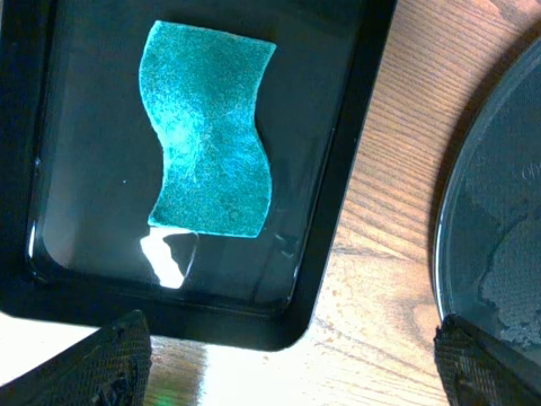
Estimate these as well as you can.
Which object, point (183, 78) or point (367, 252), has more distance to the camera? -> Point (367, 252).
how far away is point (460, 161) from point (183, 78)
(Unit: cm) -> About 18.4 cm.
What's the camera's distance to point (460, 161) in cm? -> About 24.0 cm.
